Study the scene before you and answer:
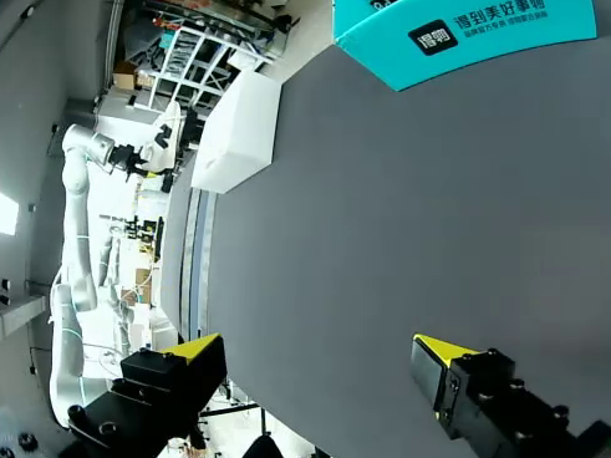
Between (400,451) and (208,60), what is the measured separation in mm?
5038

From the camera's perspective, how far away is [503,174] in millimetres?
249

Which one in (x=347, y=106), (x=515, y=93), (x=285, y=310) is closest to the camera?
(x=515, y=93)

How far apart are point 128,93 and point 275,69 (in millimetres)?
3297

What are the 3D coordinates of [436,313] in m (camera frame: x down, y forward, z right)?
(0.108, 0.297, 0.170)

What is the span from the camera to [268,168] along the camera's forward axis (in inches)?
28.78

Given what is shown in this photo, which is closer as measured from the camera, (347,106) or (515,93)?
(515,93)

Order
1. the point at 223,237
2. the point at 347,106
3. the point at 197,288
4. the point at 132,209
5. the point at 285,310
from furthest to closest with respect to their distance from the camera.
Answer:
1. the point at 132,209
2. the point at 197,288
3. the point at 223,237
4. the point at 285,310
5. the point at 347,106

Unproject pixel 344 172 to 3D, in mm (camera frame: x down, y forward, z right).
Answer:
(-107, 479, 72)

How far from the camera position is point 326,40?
2090mm

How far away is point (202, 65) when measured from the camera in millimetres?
3522

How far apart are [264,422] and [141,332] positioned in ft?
10.509

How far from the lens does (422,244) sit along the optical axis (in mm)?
332

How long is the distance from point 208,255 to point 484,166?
1046 millimetres

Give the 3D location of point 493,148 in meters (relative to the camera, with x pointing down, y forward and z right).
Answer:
(-0.108, 0.261, 0.239)

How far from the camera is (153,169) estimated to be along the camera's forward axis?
75.8 cm

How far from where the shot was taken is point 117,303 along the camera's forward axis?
4.270 ft

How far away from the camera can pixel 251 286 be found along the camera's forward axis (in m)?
0.703

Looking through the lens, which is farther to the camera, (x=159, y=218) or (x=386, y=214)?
(x=159, y=218)

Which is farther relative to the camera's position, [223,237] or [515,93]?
[223,237]

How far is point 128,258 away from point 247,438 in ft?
11.060

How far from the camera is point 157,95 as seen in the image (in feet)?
13.620

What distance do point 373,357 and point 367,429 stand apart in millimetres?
138
